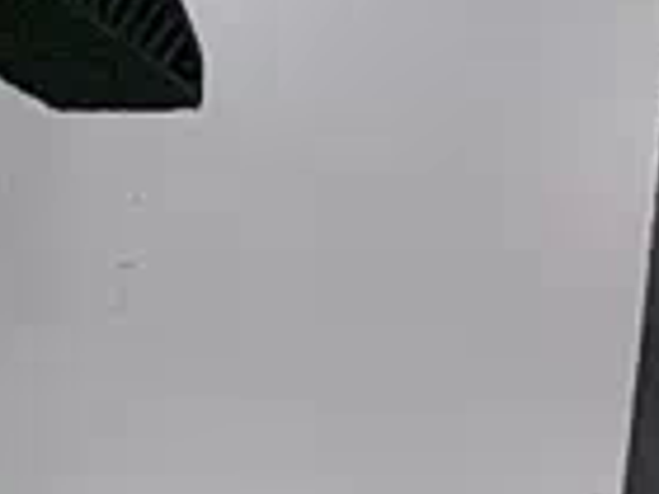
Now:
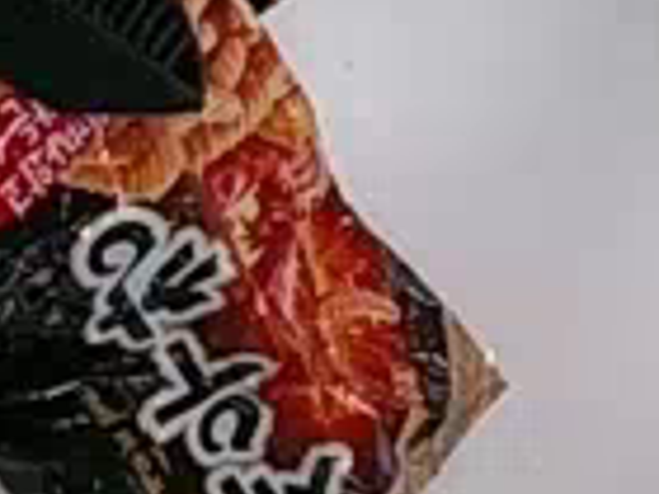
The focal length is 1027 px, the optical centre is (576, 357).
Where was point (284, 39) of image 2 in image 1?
out of view
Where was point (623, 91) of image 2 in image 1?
out of view
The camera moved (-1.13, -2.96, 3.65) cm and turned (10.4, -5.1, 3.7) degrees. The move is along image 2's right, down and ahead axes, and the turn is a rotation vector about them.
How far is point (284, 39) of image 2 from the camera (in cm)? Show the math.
Same point in image 1: out of view, so can't triangulate
Estimated depth ~ 37.3 cm
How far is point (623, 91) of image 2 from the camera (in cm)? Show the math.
Same point in image 1: out of view, so can't triangulate
Estimated depth ~ 54.8 cm
